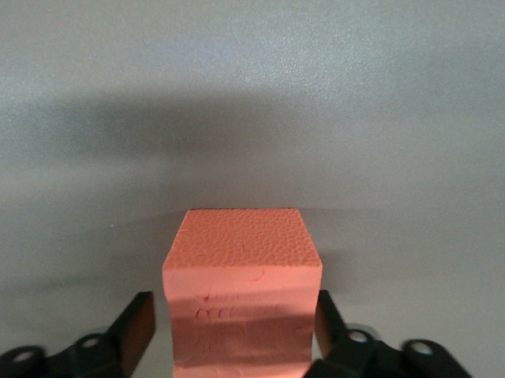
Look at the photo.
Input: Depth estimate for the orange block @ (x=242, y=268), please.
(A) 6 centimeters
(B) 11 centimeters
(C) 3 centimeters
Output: B
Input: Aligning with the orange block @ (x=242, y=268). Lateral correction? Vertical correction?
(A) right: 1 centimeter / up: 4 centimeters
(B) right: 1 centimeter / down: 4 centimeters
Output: A
